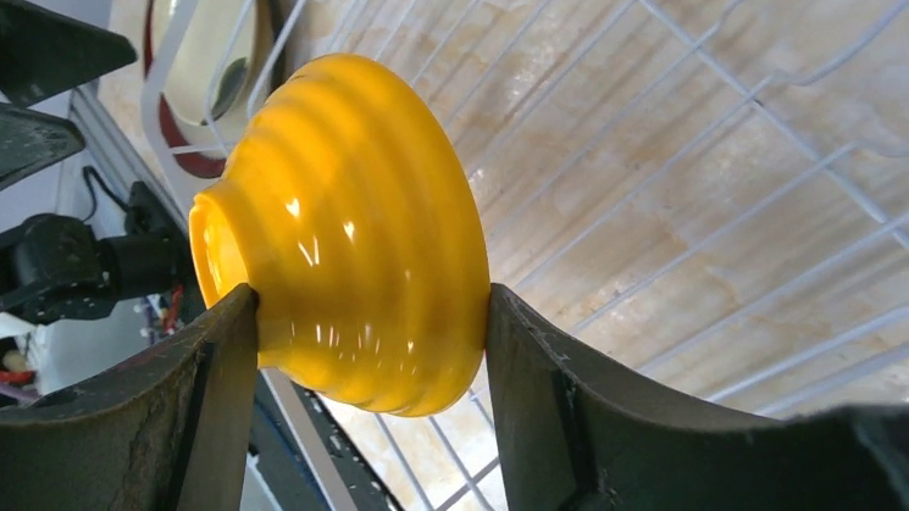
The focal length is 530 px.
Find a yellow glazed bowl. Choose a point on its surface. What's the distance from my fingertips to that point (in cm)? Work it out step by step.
Where the fingertips would meet: at (378, 294), depth ≈ 14.9 cm
Yellow glazed bowl: at (336, 217), depth ≈ 13.3 cm
Ahead = object depth - fingertip depth = 13.3 - 14.9 = -1.6 cm
Right of the fingertips ≈ -1.0 cm
Down from the fingertips ≈ -2.1 cm
Distance = sqrt(ahead^2 + right^2 + down^2) = sqrt((-1.6)^2 + (-1.0)^2 + (-2.1)^2) = 2.8 cm
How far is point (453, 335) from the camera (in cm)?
13.8
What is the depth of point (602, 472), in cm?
6.9
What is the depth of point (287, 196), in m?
0.137
